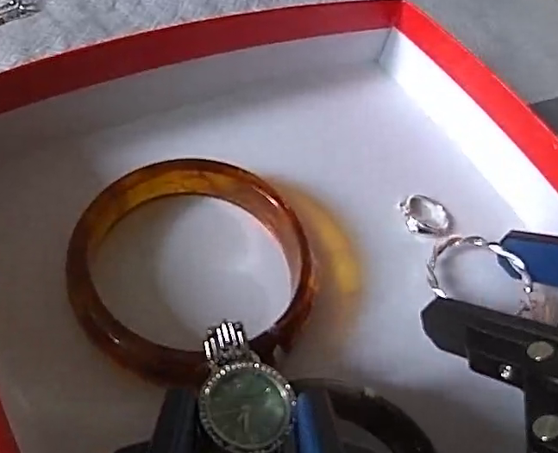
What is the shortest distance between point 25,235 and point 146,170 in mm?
44

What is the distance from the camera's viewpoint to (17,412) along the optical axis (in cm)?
11.7

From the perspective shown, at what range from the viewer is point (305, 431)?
0.332 feet

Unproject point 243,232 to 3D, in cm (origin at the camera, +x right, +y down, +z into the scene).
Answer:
(-1.1, 0.2, 17.0)

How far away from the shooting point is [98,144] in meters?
0.178

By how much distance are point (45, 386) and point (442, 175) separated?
0.540 feet

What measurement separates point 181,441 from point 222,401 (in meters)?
0.022

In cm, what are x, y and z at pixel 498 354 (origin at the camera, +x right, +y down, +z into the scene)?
(6.2, 3.5, 13.6)

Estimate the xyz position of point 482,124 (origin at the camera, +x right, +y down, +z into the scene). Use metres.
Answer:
(0.086, -0.044, 0.210)

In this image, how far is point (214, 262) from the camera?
16.1cm

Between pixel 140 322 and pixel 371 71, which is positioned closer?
pixel 140 322

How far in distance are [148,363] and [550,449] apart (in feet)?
0.319

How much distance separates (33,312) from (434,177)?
0.154 metres

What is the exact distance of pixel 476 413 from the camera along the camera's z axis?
0.146 metres

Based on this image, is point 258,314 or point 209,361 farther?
point 258,314

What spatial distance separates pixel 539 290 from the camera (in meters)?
0.179

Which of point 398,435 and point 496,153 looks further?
point 496,153

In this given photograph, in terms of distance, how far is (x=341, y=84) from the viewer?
228mm

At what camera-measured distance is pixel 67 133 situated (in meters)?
0.173

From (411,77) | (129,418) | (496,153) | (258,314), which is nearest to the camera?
(129,418)

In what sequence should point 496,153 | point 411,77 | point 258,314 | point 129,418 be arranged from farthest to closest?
point 411,77, point 496,153, point 258,314, point 129,418

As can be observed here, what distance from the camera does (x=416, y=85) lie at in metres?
0.233

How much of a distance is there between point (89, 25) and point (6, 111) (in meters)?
0.088
